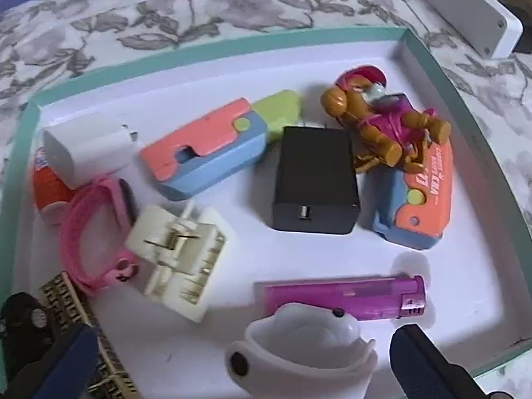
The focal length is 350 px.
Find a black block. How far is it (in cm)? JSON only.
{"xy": [315, 197], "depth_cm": 16.0}
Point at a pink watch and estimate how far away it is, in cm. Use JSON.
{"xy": [105, 192], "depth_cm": 19.5}
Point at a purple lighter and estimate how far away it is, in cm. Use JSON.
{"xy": [379, 298], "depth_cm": 15.5}
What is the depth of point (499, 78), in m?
0.23
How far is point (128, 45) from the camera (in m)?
0.28
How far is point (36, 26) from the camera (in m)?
0.32
